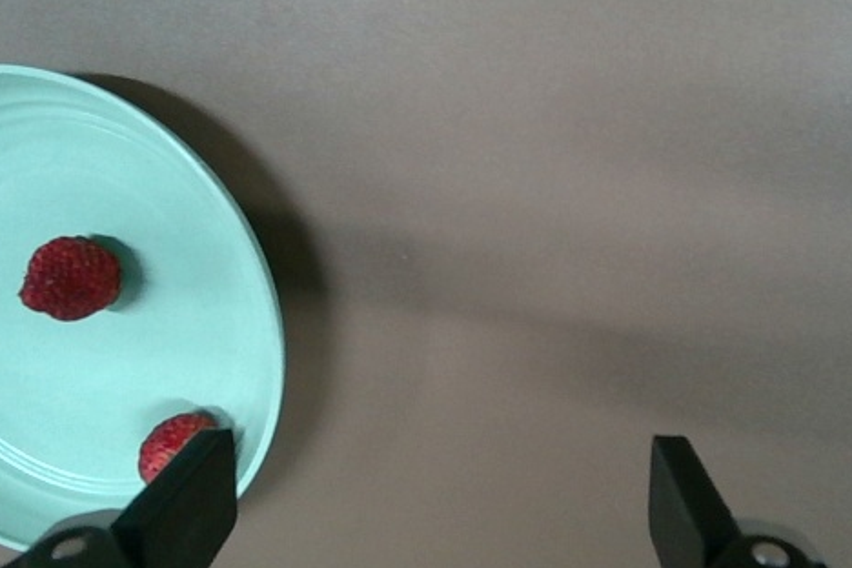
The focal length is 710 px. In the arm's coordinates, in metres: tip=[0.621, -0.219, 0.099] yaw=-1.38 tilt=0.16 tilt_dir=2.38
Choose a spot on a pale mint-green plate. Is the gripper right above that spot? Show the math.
Pale mint-green plate: at (10, 157)
Spot straight below the gripper: (496, 324)
Gap right in the image ≈ -0.189 m
Gap up in the image ≈ 0.065 m
Image right, in the arm's axes = (cos(yaw), sin(yaw)) = (cos(-1.38), sin(-1.38)) = (0.190, -0.982)
Image up, in the arm's axes = (-sin(yaw), cos(yaw)) = (0.982, 0.190)
Move = gap right · image right + gap up · image up = -0.189 · (0.190, -0.982) + 0.065 · (0.982, 0.190) = (0.028, 0.198) m
New position = tip + move = (0.621, -0.219) + (0.028, 0.198) = (0.649, -0.021) m
Distance to move = √(0.028² + 0.198²) = 0.200 m
Lined up (within 0.02 m)? 0.200 ≥ 0.02, so no
